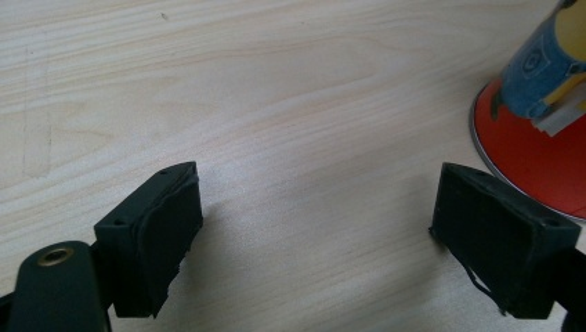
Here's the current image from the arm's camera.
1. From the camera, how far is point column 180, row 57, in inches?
5.6 inches
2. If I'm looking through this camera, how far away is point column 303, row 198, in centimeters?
11.0 centimeters
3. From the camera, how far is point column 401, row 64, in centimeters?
14.1 centimeters
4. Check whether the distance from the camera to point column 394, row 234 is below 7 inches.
Yes
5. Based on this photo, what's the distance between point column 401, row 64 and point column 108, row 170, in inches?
5.3 inches
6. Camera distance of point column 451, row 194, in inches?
3.3 inches
